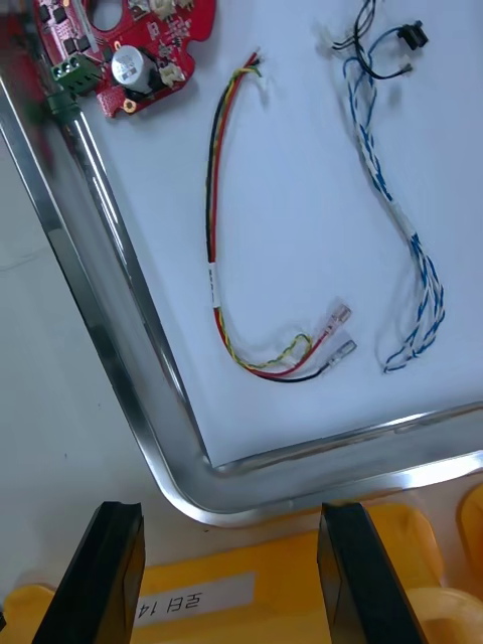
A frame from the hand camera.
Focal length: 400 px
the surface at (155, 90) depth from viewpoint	18.2 cm
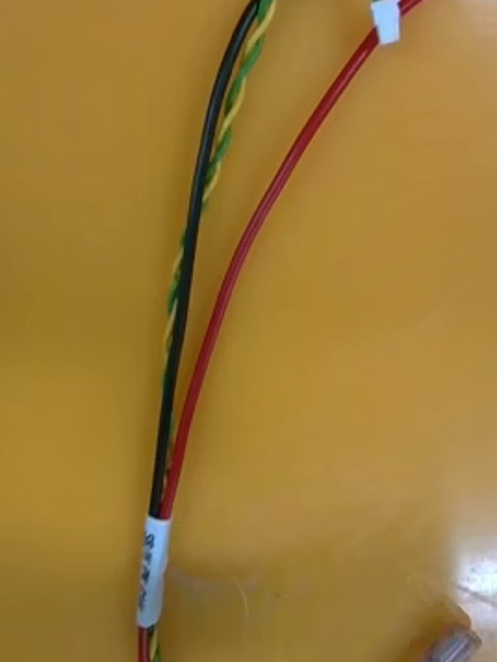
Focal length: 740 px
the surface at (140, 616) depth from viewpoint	13.9 cm
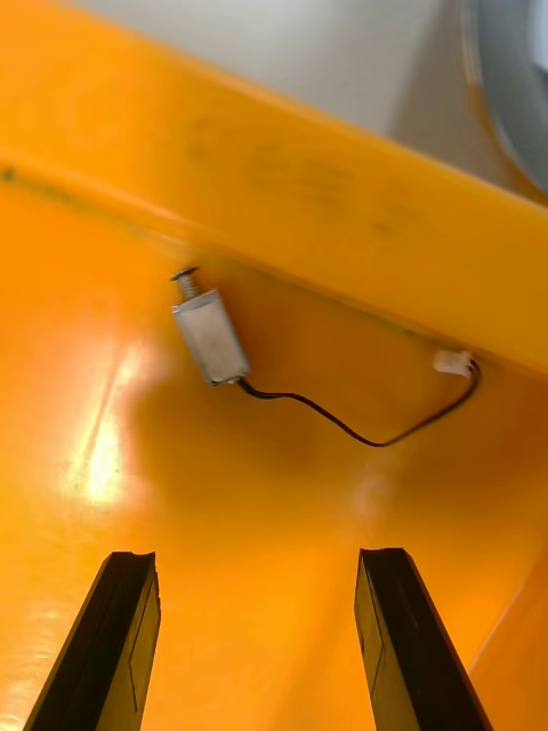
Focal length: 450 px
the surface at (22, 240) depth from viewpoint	10.9 cm
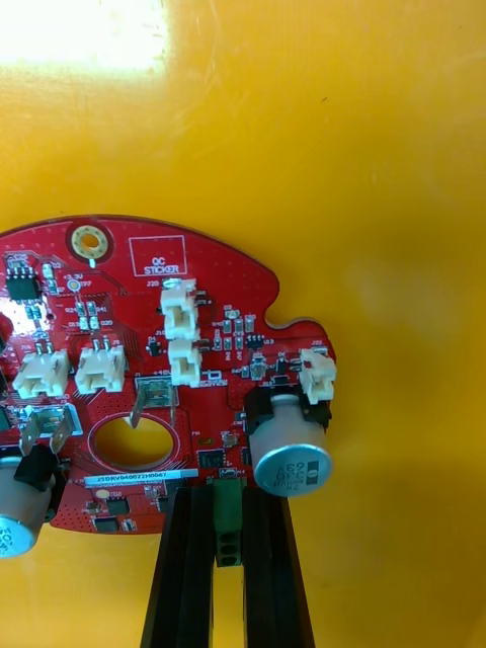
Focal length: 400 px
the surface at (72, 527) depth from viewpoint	10.9 cm
